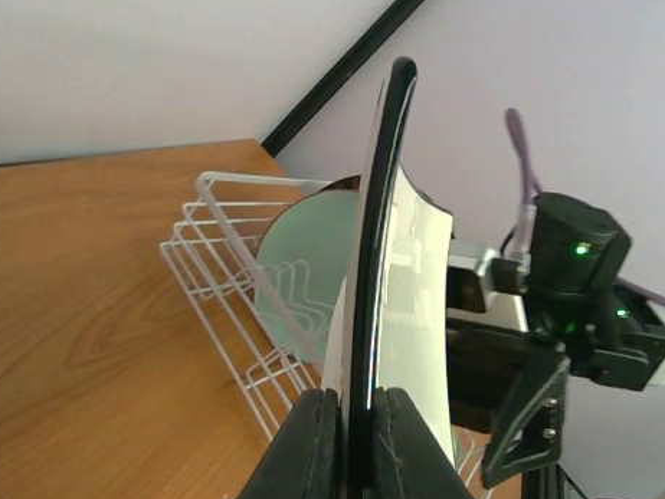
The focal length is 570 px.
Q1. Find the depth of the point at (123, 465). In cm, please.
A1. 42.9

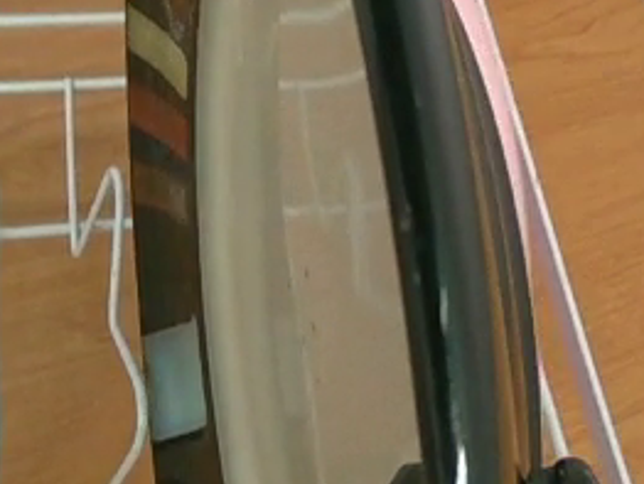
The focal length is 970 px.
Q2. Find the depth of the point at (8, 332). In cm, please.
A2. 34.8

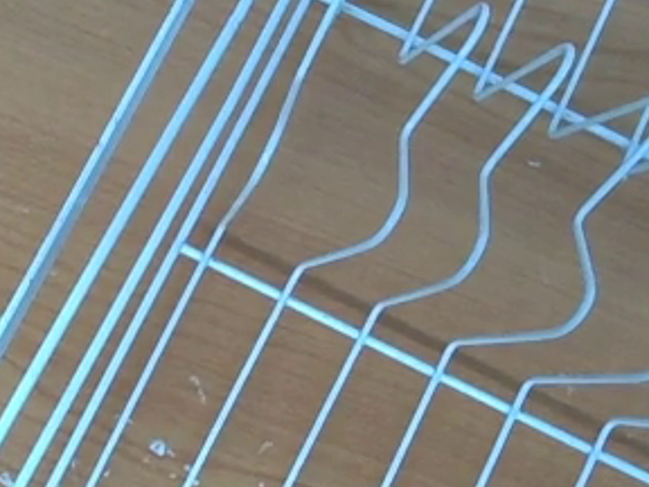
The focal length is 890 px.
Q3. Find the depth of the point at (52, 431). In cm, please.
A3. 30.3

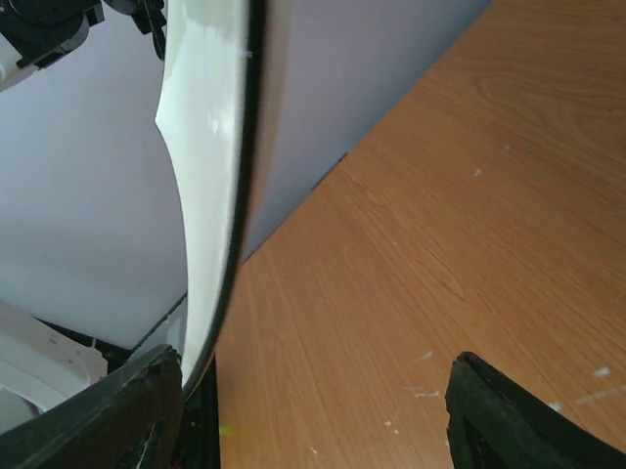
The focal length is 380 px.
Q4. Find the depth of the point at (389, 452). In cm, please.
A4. 29.5

